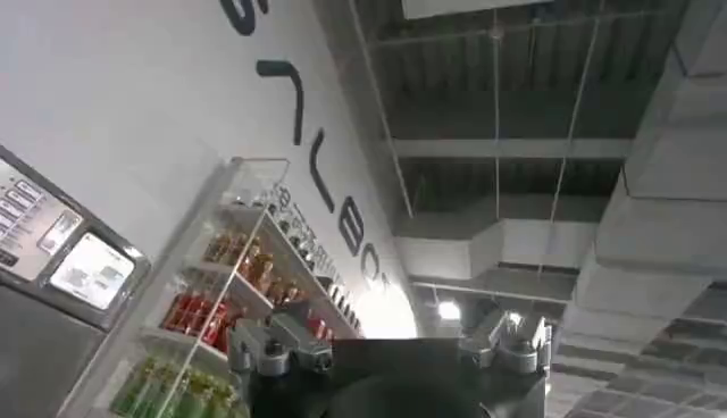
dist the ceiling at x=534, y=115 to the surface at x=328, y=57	2.1 m
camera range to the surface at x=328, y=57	3.1 m
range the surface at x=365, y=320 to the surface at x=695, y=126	3.4 m
